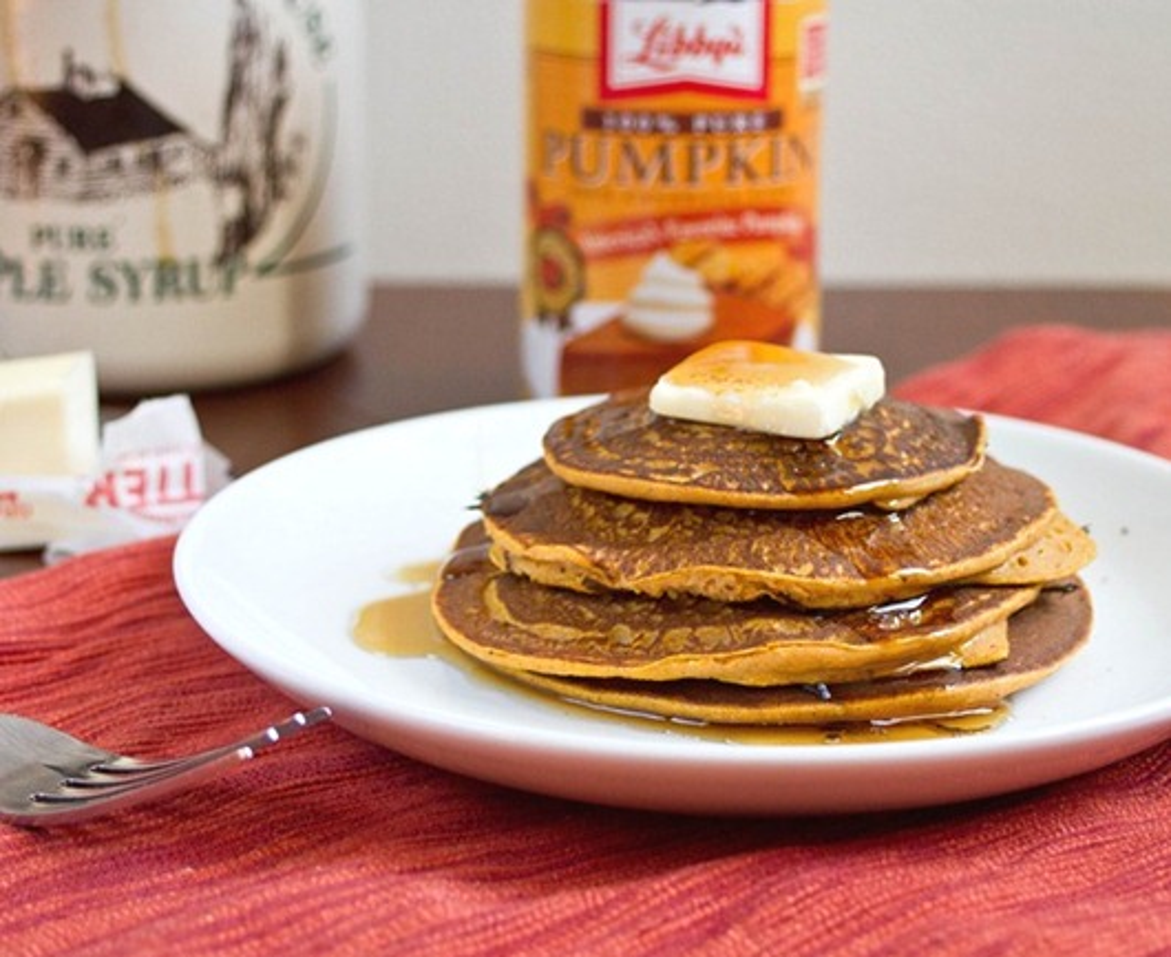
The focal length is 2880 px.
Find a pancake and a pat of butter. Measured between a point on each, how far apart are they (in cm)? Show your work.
Pancake: at (712, 633), depth ≈ 55.7 cm
Pat of butter: at (769, 390), depth ≈ 58.7 cm
Offset across the image ≈ 5.0 cm
Depth offset = 58.7 - 55.7 = 3.0 cm
Straight-line distance = √(offset across the image² + depth offset²) = √(5.0² + 3.0²) = 5.8 cm
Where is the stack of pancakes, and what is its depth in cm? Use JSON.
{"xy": [769, 569], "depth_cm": 55.9}
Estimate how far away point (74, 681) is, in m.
0.618
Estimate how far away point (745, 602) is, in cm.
56.4
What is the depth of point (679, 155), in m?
0.801
